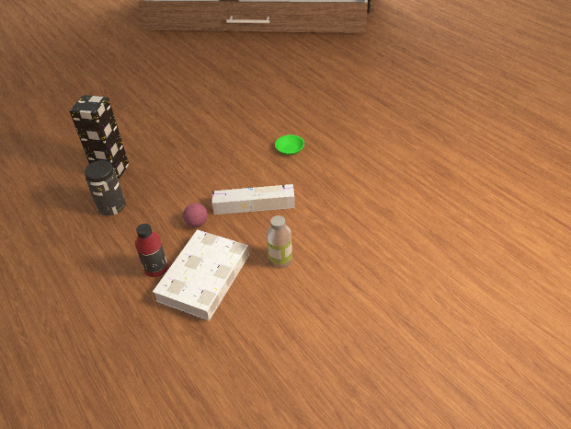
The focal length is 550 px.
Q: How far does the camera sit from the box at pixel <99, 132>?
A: 4.3 ft.
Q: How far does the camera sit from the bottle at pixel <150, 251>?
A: 3.7 ft.
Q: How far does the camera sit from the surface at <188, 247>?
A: 4.0 ft.
